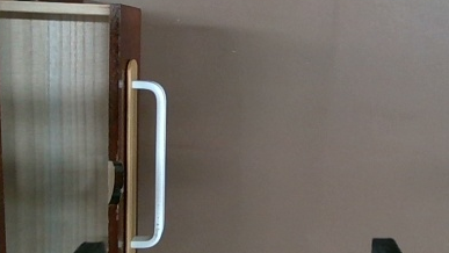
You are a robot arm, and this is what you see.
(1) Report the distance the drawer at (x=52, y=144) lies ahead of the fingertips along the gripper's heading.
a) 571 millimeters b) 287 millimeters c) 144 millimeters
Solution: b)
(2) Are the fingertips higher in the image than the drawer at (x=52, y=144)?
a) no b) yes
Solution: a)
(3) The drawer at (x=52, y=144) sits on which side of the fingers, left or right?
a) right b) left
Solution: b)
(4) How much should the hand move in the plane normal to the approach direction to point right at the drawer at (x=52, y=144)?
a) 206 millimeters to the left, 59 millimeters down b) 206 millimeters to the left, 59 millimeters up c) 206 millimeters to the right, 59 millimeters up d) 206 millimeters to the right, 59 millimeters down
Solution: a)
